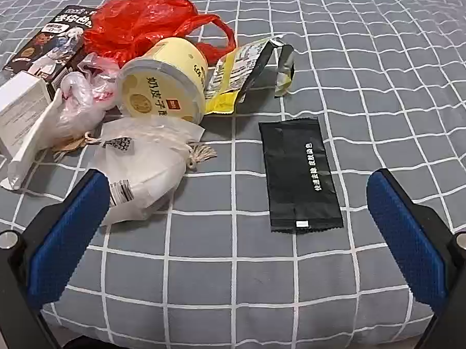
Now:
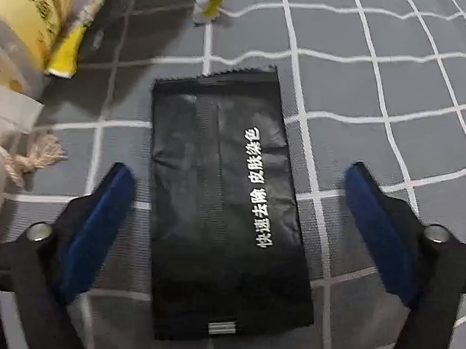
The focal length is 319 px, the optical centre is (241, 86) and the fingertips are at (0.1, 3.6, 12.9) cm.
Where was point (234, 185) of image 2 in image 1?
[302, 166]
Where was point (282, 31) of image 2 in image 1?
[319, 101]
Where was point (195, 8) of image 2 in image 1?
[276, 89]
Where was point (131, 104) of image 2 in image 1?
[248, 132]
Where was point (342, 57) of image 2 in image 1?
[350, 114]
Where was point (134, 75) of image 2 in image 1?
[245, 120]
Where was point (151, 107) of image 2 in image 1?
[260, 134]
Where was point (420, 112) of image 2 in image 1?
[392, 139]
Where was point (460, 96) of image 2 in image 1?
[417, 130]
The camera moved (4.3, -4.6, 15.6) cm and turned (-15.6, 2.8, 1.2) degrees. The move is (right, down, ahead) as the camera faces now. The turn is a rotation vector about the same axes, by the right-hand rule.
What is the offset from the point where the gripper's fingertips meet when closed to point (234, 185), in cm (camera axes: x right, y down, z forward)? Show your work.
Same point in image 1: (302, 166)
Lens distortion: small
With the camera's turn undone = (302, 166) rotated by (15.6, -2.8, -1.2) degrees = (285, 76)
Shift in y = 76 - 185 = -109 px
Pixels from centre = 76 - 86 = -10 px
Depth = (focal length * move down - pixels from centre * move ahead) / shift = (319 * (-4.6) - (-10) * 15.6) / (-109) = (-1467.4 - (-156)) / (-109) = -1311.4 / (-109) = 12.0 cm
Right of the camera ≈ -0.3 cm
Down from the camera ≈ 3.9 cm
Offset = (right, down, depth) - fingertips = (-0.3, 3.9, 12.0) - (0.1, 3.6, 12.9) = (-0.4, 0.3, -0.9) cm
Between the fingers? yes
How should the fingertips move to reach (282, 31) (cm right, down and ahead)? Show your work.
Same point in image 1: (319, 101)
Lens distortion: small
With the camera's turn undone = (319, 101) rotated by (15.6, -2.8, -1.2) degrees = (304, 12)
Shift in x = 304 - 282 = 22 px
Pixels from centre = 304 - 241 = 63 px
Depth = (focal length * move right - pixels from centre * move ahead) / shift = (319 * 4.3 - 63 * 15.6) / 22 = (1371.7 - 982.8) / 22 = 388.9 / 22 = 17.7 cm
Right of the camera = (x - centre x) * depth / focal length = (282 - 241) * 17.7 / 319 = 2.3 cm
Down from the camera = (y - centre y) * depth / focal length = (31 - 86) * 17.7 / 319 = -3.1 cm
Offset = (right, down, depth) - fingertips = (2.3, -3.1, 17.7) - (0.1, 3.6, 12.9) = (2.2, -6.7, 4.8) cm
Between the fingers? no
